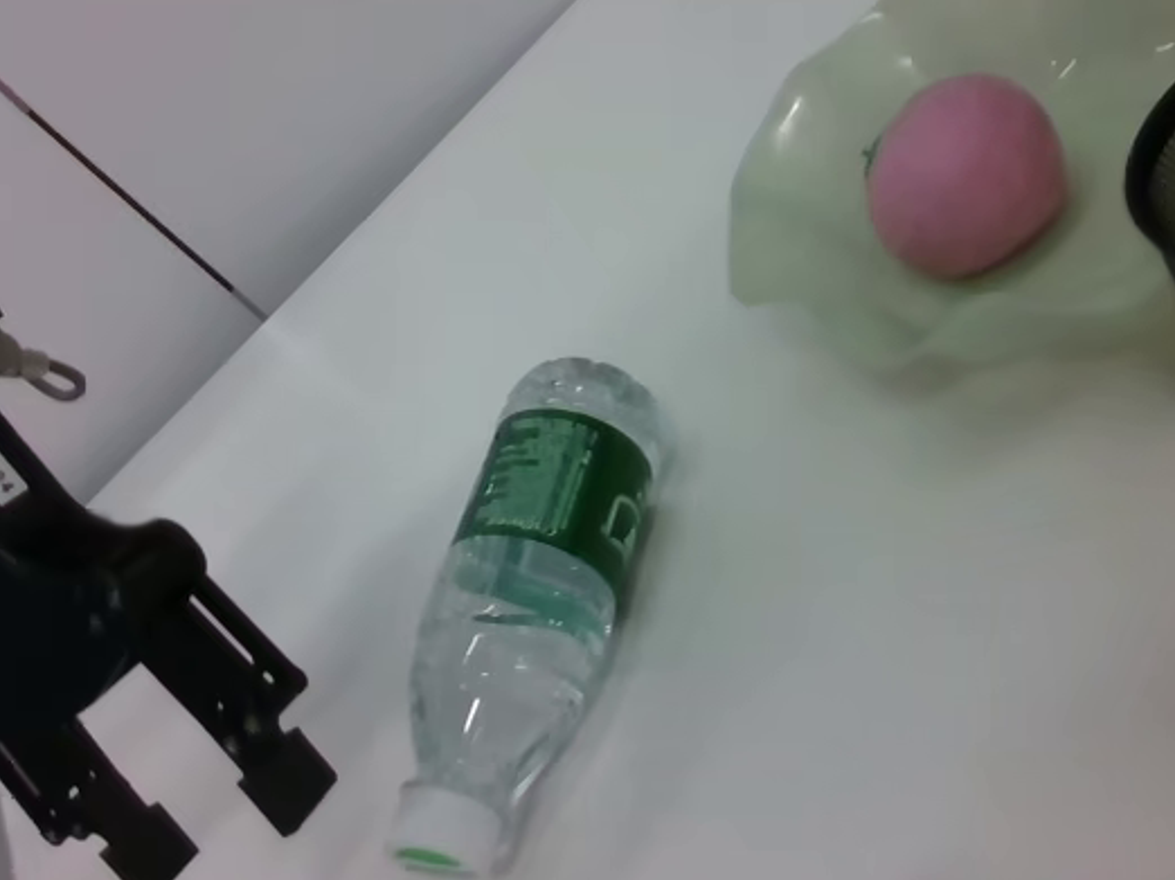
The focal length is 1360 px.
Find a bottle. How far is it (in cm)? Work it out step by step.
Pixel: (514, 638)
Opposite edges: (448, 871), (594, 362)
Span in the image = √((594 − 448)² + (871 − 362)²) = 530 px
True span ≈ 17.7 cm
Depth = focal length × true span ÷ span in the image = 1360 × 17.7 ÷ 530 = 45.4 cm
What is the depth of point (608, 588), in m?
0.442
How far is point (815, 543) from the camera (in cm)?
43.5
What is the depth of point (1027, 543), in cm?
38.6
